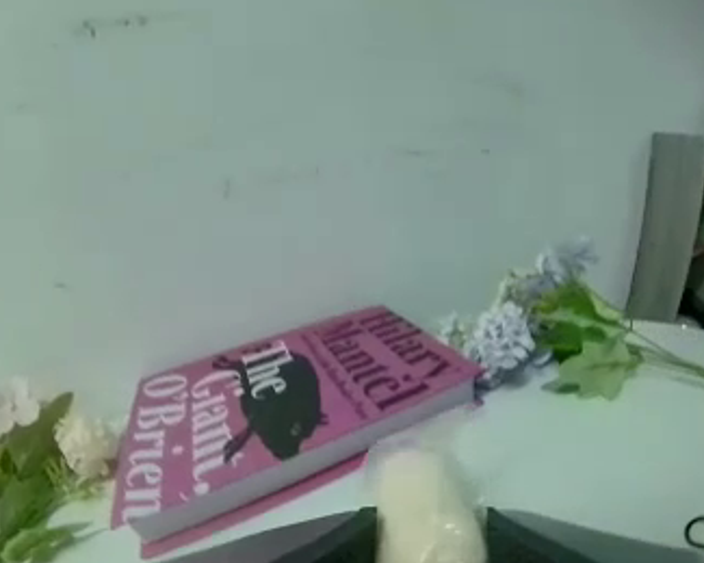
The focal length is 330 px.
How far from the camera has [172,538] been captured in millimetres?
141

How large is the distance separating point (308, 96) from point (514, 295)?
0.804 feet

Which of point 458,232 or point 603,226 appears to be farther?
point 603,226

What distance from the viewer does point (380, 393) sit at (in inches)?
7.85

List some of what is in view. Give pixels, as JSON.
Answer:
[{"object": "makeup sponge", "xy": [429, 527]}]

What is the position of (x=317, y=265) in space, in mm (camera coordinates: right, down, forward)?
(-33, -16, 323)

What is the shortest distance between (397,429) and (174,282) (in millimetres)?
219

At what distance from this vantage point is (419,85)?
1.065ft

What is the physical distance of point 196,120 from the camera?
257mm

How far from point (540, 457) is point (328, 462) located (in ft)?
0.43

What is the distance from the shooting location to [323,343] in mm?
274

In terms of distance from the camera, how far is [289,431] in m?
0.18

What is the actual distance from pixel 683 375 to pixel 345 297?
1.106ft

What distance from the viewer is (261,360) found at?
26.1cm

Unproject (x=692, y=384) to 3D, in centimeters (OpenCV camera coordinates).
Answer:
(28.7, 7.3, 17.5)

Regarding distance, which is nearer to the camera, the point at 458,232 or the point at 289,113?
the point at 289,113

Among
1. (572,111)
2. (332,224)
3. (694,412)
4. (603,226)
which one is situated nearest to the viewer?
(694,412)

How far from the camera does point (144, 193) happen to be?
25.3 centimetres
